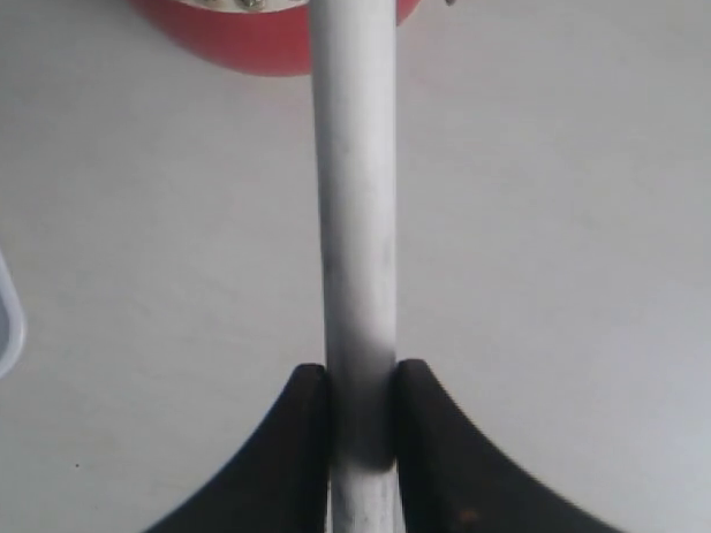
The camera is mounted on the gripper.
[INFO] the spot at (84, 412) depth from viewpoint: 28 centimeters
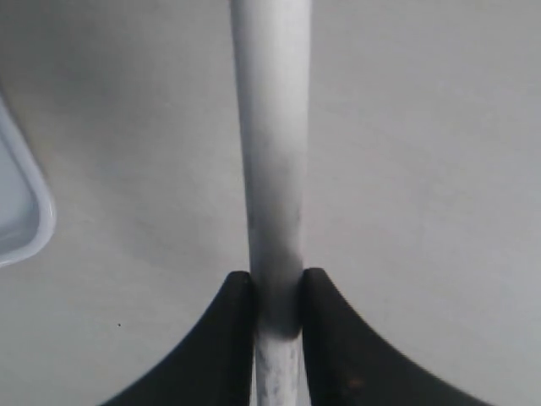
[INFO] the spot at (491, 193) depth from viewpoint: 17 centimeters
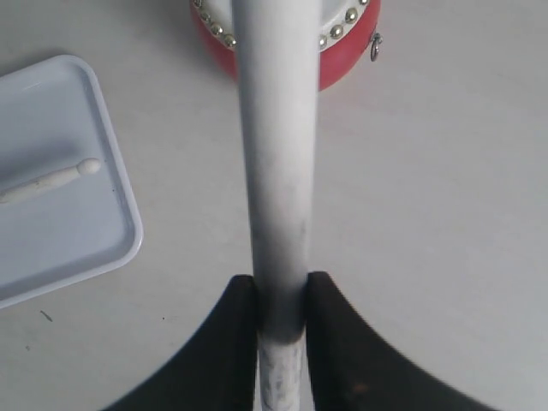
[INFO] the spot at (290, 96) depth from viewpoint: 8 centimeters
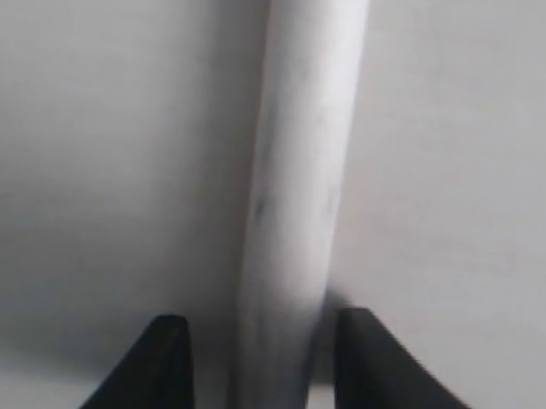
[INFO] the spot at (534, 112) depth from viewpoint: 11 centimeters
